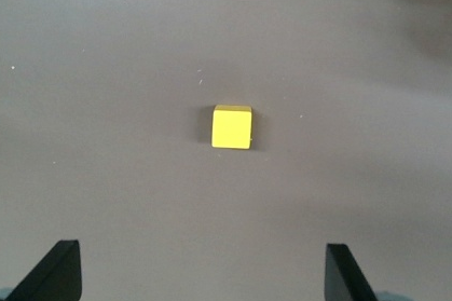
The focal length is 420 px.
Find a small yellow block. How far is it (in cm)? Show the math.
Pixel: (230, 119)
Edge pixels: (230, 148), (232, 106)
Size in pixels = sqrt((232 - 230)^2 + (148 - 106)^2) = 42 px
Physical size ≈ 5.6 cm
Distance = focal length * physical size / size in pixels = 420 * 5.6 / 42 = 56.0 cm
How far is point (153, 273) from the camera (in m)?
0.63
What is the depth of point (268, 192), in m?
0.61
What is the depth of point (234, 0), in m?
0.57
